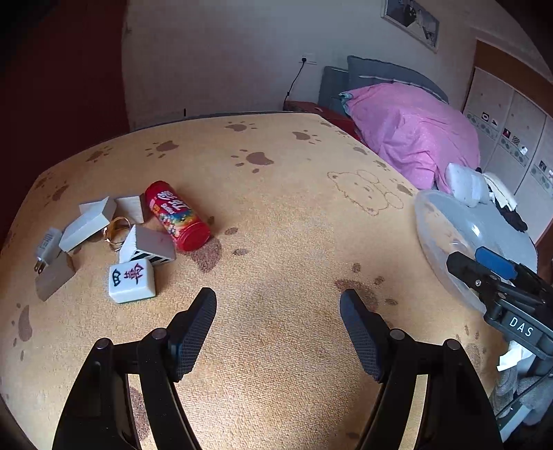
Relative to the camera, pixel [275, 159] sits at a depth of 30.9 centimeters.
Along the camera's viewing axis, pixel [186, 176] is 25.6 centimeters out.
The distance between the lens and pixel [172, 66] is 97.4 centimeters.
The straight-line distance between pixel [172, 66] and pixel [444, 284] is 169.8 centimeters.
